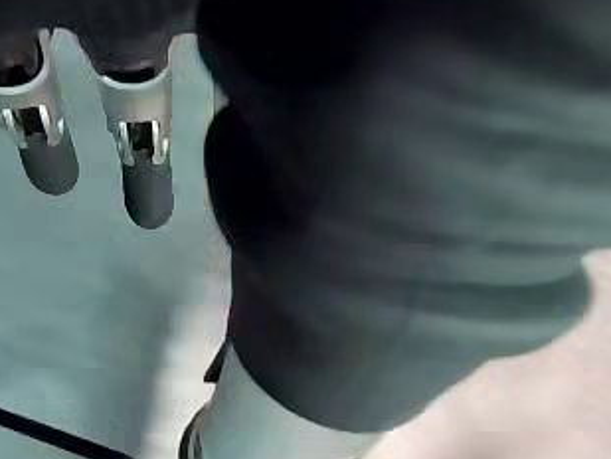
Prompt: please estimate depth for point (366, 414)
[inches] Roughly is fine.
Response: 3 inches.

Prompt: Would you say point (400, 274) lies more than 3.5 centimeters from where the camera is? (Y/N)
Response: Y.

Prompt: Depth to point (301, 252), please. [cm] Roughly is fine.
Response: 6 centimeters.

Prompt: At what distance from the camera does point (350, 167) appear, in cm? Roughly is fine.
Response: 6 centimeters.

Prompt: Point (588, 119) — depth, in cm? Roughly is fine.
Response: 6 centimeters.

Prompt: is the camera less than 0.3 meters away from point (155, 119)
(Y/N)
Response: Y.

